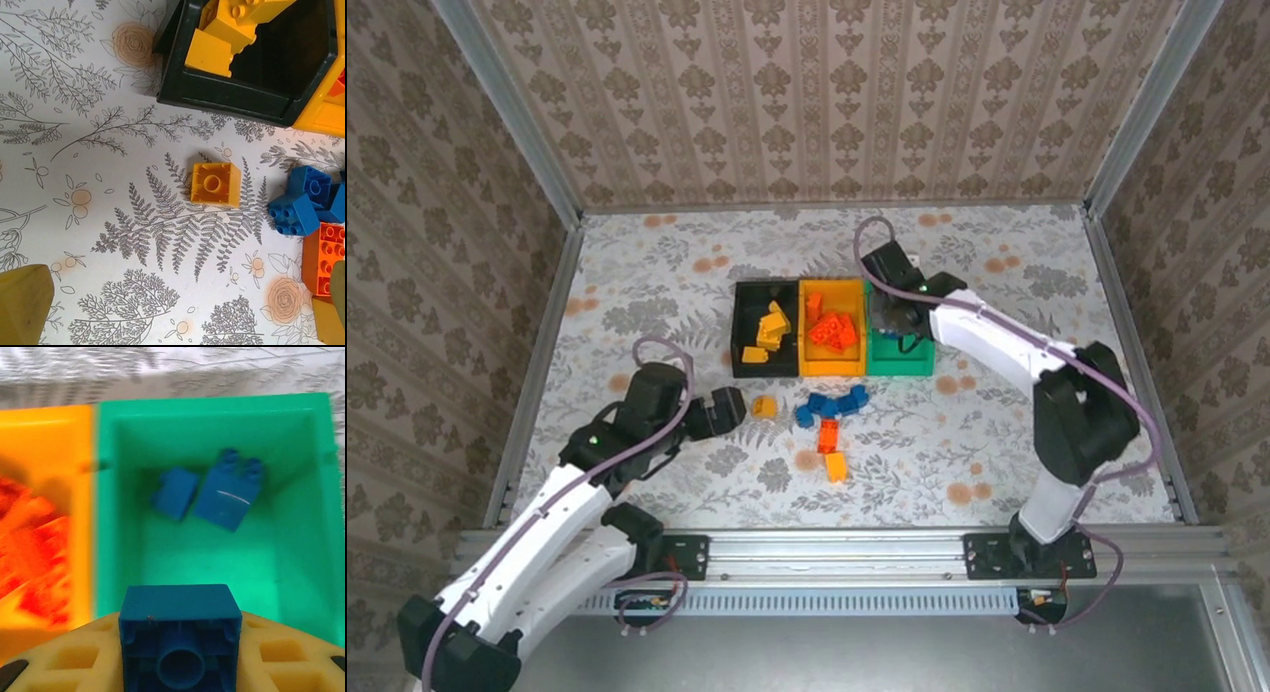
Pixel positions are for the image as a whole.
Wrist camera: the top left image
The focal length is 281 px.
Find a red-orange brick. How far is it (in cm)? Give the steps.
Location: (328, 255)
Edges: (321, 297), (325, 224)
Apparent size = √((325 - 321)² + (297 - 224)²) = 73 px
Real size ≈ 6.4 cm
Distance from the camera = focal length × real size / apparent size = 281 × 6.4 / 73 = 24.6 cm
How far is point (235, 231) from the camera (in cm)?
23.8
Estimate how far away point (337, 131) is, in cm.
25.6
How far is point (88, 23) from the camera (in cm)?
21.3
